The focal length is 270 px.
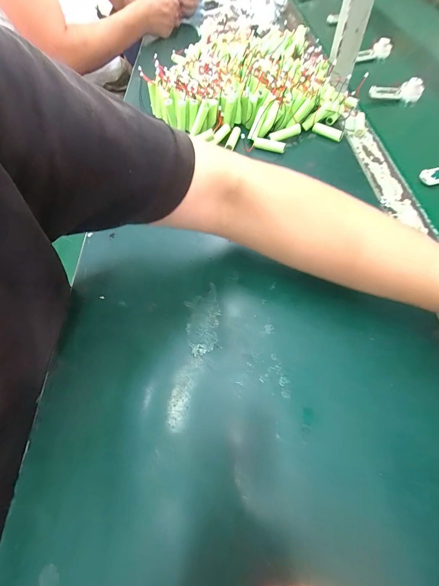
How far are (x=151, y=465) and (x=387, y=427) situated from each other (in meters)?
0.20

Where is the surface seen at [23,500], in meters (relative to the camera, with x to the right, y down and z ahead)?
(-0.157, 0.166, 0.218)

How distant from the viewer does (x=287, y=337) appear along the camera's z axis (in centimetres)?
28.0

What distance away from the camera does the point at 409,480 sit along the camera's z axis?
210mm

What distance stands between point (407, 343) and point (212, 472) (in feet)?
0.72

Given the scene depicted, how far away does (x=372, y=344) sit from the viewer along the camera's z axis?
270mm

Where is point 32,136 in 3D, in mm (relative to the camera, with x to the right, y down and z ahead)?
(-111, -92, 161)

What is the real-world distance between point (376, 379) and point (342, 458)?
0.256 ft

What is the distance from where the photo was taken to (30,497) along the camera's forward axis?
218 millimetres

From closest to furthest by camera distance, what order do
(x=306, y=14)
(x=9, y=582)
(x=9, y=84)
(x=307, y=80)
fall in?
(x=9, y=84) < (x=9, y=582) < (x=307, y=80) < (x=306, y=14)

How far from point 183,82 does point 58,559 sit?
602 mm

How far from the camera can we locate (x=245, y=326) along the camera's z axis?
287 mm

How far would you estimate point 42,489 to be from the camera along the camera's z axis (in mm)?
221

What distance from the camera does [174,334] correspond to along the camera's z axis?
11.22 inches

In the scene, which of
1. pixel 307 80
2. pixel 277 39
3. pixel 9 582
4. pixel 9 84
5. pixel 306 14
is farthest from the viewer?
pixel 306 14

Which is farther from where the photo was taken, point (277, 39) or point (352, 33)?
point (277, 39)

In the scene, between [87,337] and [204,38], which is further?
[204,38]

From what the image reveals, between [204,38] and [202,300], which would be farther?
[204,38]

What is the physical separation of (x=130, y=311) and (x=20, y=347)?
0.10 meters

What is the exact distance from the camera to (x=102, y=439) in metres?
0.24

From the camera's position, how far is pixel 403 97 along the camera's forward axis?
1.778 ft

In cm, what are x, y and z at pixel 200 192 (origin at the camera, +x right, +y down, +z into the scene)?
(-1.6, -8.6, 23.3)

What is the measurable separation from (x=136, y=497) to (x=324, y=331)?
224 mm
